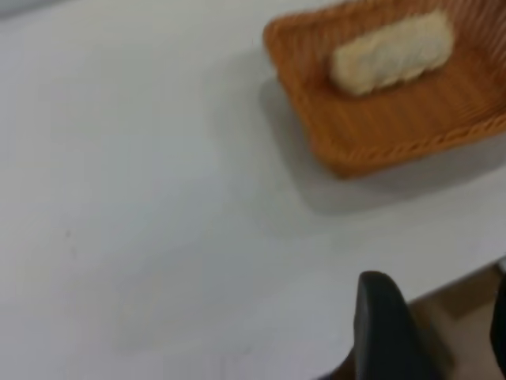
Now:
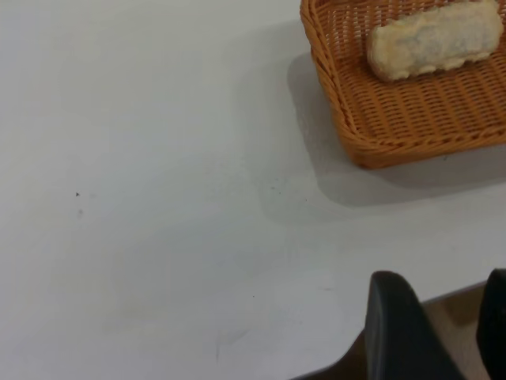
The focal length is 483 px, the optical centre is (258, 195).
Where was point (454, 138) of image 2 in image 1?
[422, 143]
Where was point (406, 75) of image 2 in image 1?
[370, 89]
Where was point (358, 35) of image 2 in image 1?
[319, 57]
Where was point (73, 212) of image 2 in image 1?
[65, 254]
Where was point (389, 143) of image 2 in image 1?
[363, 153]
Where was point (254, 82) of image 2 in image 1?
[228, 110]
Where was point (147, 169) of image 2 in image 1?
[134, 203]
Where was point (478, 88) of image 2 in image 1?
[438, 94]
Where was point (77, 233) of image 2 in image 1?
[71, 275]
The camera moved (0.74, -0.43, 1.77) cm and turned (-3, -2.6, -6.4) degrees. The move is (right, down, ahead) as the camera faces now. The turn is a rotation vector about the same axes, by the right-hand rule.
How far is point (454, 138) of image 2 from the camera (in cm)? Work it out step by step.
In image 1: (422, 143)
Lens distortion: small
With the camera's turn undone = (422, 143) rotated by (3, 2.6, 6.4) degrees = (454, 137)
Shift in y = 137 - 138 = -1 px, too small to triangulate
Depth ≈ 40.5 cm
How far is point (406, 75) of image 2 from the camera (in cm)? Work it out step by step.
In image 1: (370, 89)
Lens distortion: small
With the camera's turn undone = (370, 89) rotated by (3, 2.6, 6.4) degrees = (408, 76)
Shift in x = 408 - 406 = 2 px, too small to triangulate
Depth ≈ 50.3 cm
